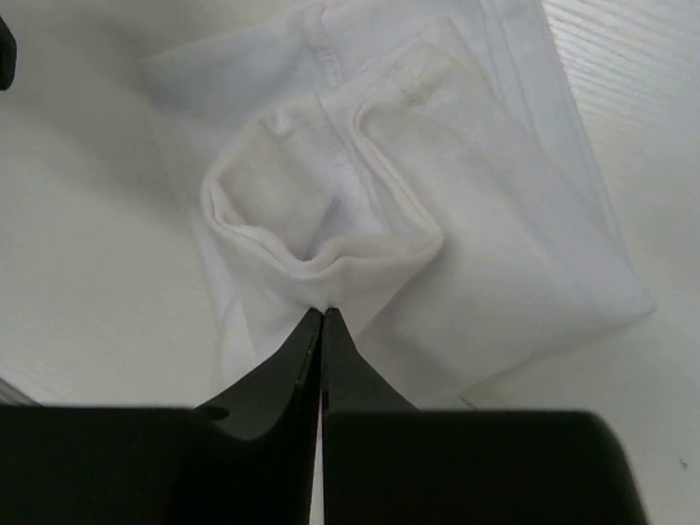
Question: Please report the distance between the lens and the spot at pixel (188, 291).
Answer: Roughly 27.3 cm.

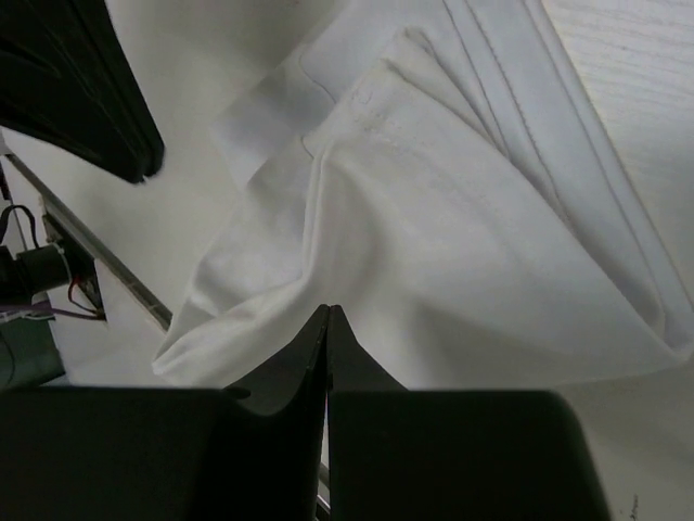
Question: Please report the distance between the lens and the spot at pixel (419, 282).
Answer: Roughly 17.1 cm.

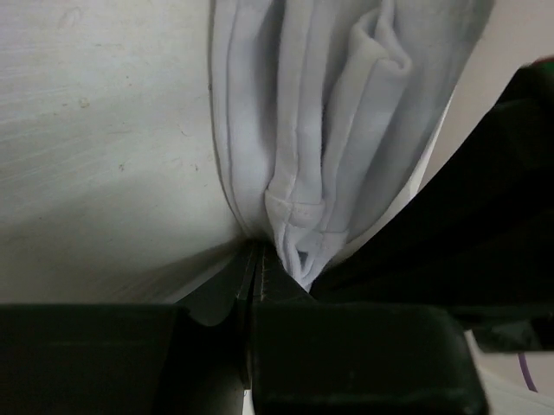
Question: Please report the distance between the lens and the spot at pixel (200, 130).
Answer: Roughly 9.7 cm.

